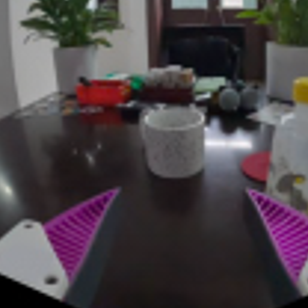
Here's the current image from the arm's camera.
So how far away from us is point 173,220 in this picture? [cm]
about 30.0 centimetres

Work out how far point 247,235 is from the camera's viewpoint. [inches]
about 10.4 inches

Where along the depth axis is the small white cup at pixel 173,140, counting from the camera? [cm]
about 34.8 centimetres

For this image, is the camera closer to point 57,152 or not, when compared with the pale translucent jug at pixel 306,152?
no

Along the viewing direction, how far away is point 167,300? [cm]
about 20.2 centimetres

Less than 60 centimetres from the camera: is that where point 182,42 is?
no

